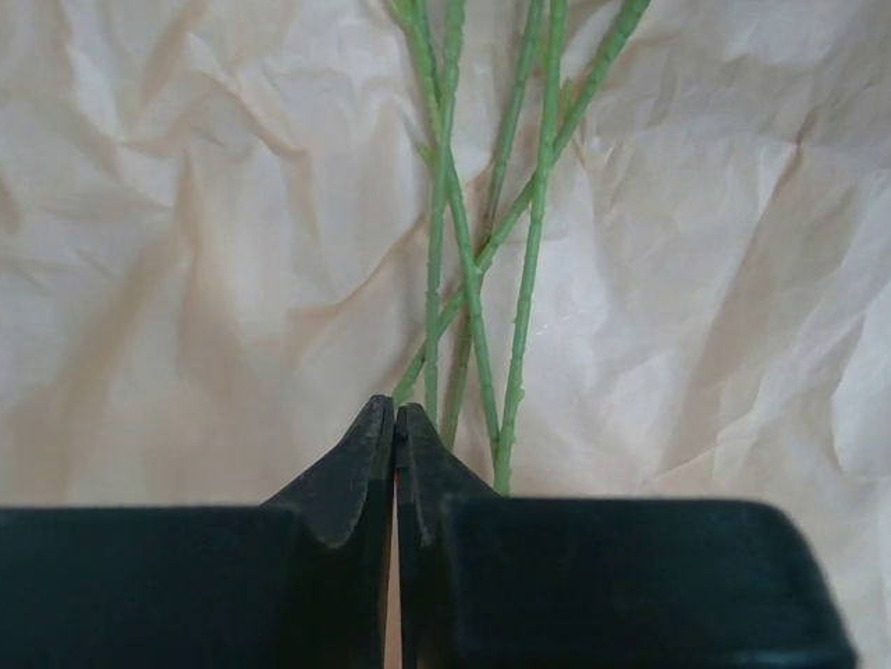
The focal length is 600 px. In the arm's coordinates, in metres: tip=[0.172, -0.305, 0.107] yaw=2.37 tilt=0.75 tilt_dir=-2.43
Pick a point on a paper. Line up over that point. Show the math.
Paper: at (121, 174)
Where the gripper would land: (376, 357)
Offset right in the picture: about -0.079 m
Offset up in the picture: about 0.063 m
Picture right, in the arm's axes = (cos(yaw), sin(yaw)) = (cos(2.37), sin(2.37)) = (-0.717, 0.697)
Picture up, in the arm's axes = (-sin(yaw), cos(yaw)) = (-0.697, -0.717)
Move = offset right * picture right + offset up * picture up = -0.079 * (-0.717, 0.697) + 0.063 * (-0.697, -0.717) = (0.013, -0.100) m
New position = tip + move = (0.172, -0.305) + (0.013, -0.100) = (0.185, -0.405) m
Length of the move = sqrt(0.013^2 + (-0.100)^2) = 0.101 m
Lined up already (within 0.02 m)? 0.101 >= 0.02, so no
